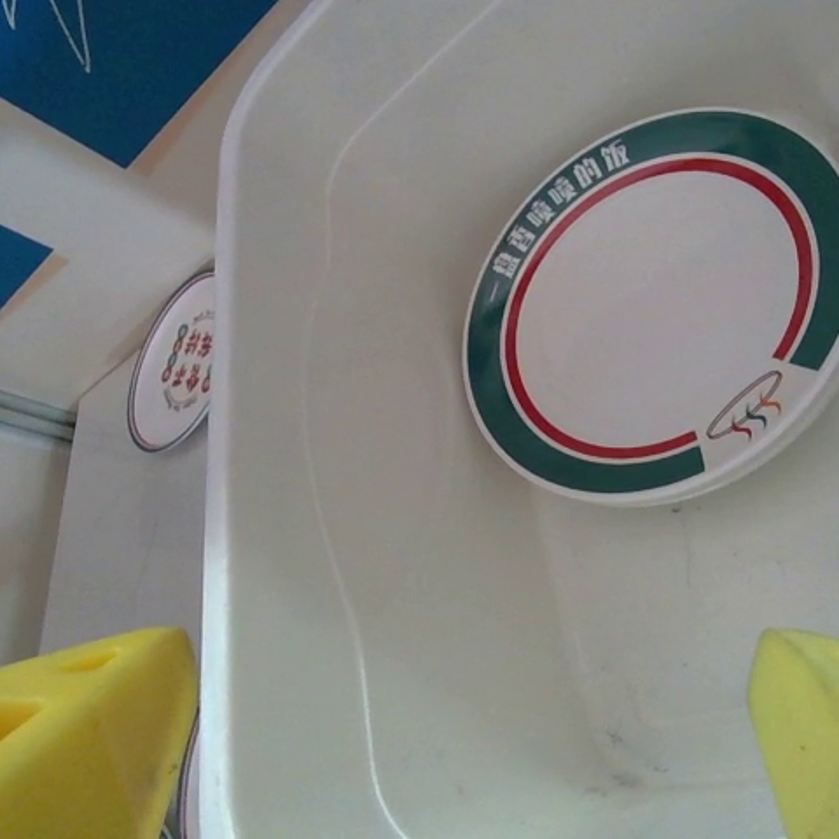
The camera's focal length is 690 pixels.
1. Which vertical line of a 3x3 composition grid lies closer to the green-and-red ringed plate seen at x=668, y=306: right or left?
1. right
2. left
1. right
2. If this image were split down the middle into two tiles, which tile would hold the green-and-red ringed plate seen at x=668, y=306, left or right?
1. right
2. left
1. right
